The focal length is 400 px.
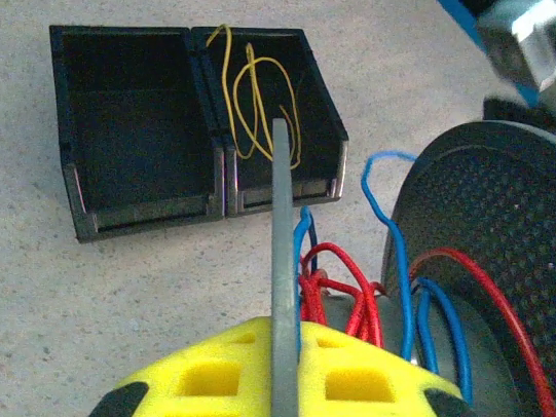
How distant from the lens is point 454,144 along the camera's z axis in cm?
13.6

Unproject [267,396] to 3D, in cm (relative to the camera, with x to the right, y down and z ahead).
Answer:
(-0.2, 2.9, 6.3)

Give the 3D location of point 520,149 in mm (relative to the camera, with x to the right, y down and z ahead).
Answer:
(63, -15, 102)

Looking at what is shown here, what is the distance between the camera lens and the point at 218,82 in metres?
0.361

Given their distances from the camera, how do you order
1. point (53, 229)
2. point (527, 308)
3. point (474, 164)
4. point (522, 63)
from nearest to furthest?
point (527, 308)
point (474, 164)
point (522, 63)
point (53, 229)

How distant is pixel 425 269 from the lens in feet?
0.512

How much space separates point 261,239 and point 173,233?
0.084m

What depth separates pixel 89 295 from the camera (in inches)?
12.85

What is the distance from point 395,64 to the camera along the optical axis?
566 millimetres

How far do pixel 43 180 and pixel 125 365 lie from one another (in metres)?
0.177

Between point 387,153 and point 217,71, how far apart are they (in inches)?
9.12

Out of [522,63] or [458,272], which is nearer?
[458,272]

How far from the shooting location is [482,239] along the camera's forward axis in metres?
0.118

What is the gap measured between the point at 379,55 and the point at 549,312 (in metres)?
0.537

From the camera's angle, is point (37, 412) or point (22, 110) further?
point (22, 110)

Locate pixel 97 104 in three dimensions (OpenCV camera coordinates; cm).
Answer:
(-18.2, -10.5, 39.7)

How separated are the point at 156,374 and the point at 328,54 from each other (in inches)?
20.82

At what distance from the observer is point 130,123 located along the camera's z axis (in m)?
0.399

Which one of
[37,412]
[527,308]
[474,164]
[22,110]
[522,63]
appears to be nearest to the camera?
[527,308]

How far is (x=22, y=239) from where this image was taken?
329mm

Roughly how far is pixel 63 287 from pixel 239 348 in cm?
30.0

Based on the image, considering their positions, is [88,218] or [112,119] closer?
[88,218]

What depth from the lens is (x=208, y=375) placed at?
0.239 feet
